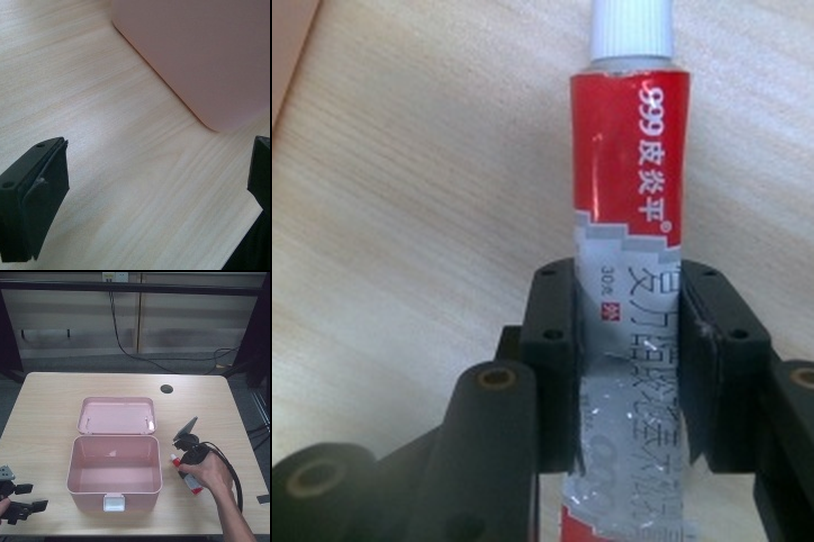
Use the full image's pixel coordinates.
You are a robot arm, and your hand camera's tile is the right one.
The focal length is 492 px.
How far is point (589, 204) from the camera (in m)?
0.084
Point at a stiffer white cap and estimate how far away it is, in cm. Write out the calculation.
Location: (630, 28)
Opposite edges: (591, 30), (670, 30)
Size in the image = 670 − 591 = 79 px
Actual size ≈ 1.3 cm
Depth = focal length × actual size ÷ size in the image = 492 × 1.3 ÷ 79 = 8.1 cm
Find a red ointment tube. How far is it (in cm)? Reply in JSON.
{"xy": [630, 212], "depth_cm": 8.2}
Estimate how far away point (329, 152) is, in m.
0.116
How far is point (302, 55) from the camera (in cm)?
11.0
